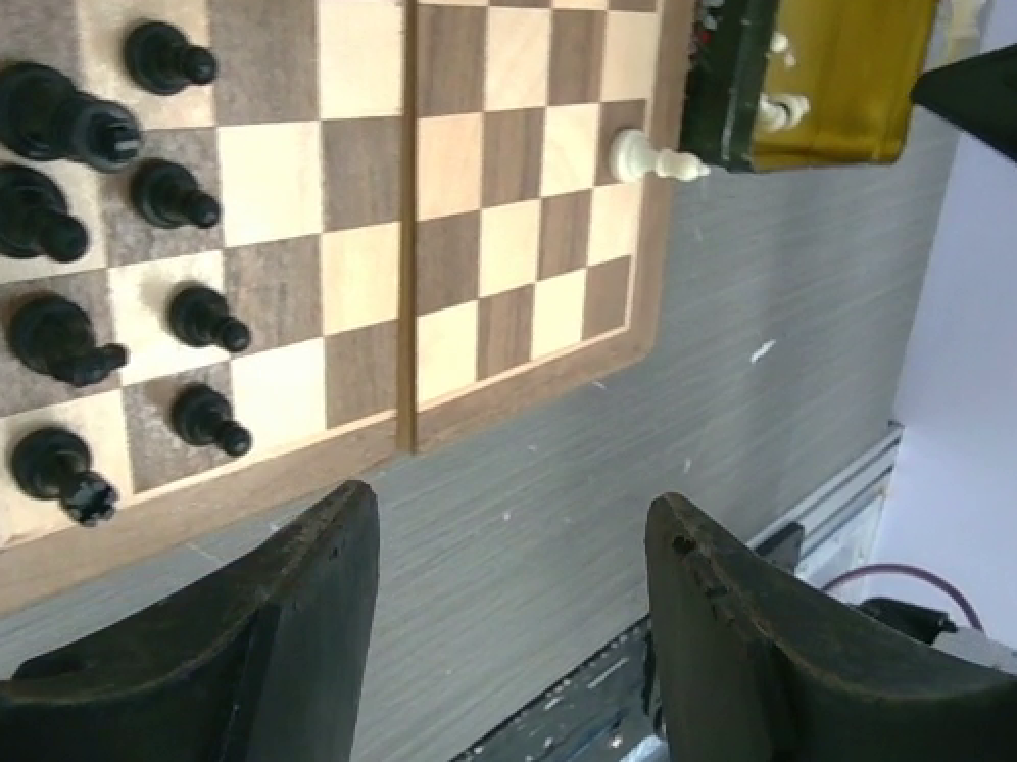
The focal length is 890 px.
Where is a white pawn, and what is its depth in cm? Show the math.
Position in the image: (640, 160)
Edge pixels: (609, 155), (691, 155)
Span in pixels = 691 - 609 = 82 px
Real span ~ 3.0 cm
Distance = focal length * real span / span in pixels = 890 * 3.0 / 82 = 32.6 cm
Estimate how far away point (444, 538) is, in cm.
37.5
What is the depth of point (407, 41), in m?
0.246
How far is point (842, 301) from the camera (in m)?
0.623
